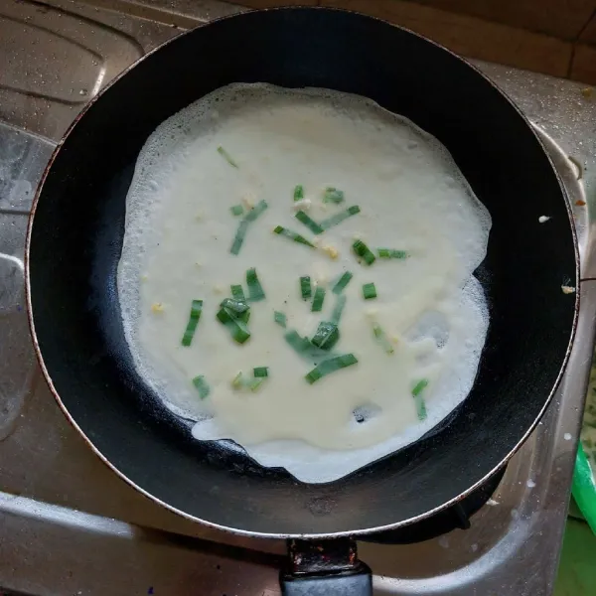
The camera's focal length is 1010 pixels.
In the real scene, the black frying pan seen at 504,274 and the pale pancake batter seen at 372,329 are separated by 71 millimeters, point to point.
The segment joining the pan handle seen at 325,569 and the spot at 416,490 has a length of 61 millimeters.
Going straight from the green scallion slice seen at 245,225 to the pan rim seen at 294,534 covers 144 millimeters.
The distance between the lens and the black frying pan seen at 504,274 is 485 millimeters.
